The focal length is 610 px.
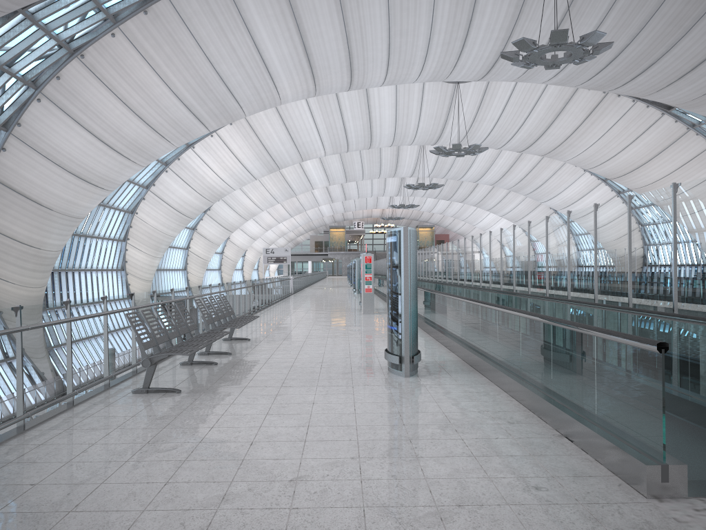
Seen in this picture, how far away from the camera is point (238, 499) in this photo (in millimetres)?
3618

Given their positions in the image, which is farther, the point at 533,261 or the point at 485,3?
the point at 485,3

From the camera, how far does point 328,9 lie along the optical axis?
26.3m

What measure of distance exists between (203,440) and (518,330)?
3467 mm

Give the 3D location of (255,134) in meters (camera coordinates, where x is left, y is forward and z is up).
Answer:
(7.11, 44.57, 9.52)

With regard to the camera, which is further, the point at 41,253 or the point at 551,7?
the point at 41,253

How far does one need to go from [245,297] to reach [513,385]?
12.4 metres

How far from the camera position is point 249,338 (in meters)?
12.2

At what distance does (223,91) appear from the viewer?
2946 centimetres

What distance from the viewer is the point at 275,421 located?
5.46m

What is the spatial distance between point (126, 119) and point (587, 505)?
28.7m

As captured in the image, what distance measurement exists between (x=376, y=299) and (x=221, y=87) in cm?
1252

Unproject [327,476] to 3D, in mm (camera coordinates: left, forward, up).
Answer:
(170, 4014, -1387)

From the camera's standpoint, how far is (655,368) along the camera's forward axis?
12.1 ft

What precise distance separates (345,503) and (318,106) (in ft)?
138

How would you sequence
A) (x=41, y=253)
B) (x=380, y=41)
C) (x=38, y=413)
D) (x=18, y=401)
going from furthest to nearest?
(x=41, y=253)
(x=380, y=41)
(x=38, y=413)
(x=18, y=401)

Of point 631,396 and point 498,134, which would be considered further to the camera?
point 498,134

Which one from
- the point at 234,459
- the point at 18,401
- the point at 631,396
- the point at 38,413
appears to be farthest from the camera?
the point at 38,413

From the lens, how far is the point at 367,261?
18463 mm

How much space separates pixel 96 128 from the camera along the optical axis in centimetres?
2800

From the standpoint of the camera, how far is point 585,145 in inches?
1886

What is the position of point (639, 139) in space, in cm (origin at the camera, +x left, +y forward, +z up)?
(-2143, 4574, 936)

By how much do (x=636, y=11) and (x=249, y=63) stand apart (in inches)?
689
